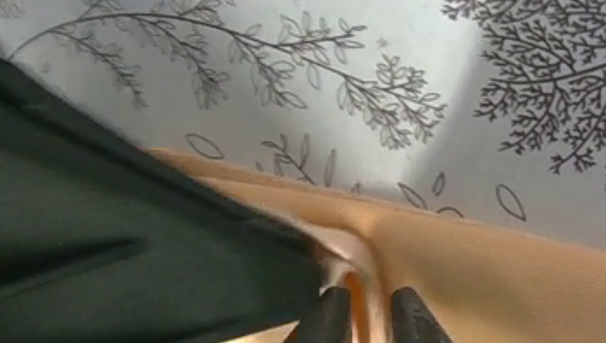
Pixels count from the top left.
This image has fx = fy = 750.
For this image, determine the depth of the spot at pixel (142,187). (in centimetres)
14 centimetres.
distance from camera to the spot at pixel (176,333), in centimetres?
15 centimetres.
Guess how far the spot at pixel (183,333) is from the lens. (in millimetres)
148 millimetres.
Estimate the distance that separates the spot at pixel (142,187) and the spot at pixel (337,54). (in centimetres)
5 centimetres.
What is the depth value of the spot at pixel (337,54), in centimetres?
16 centimetres.
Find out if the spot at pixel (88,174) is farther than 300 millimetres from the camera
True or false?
False.
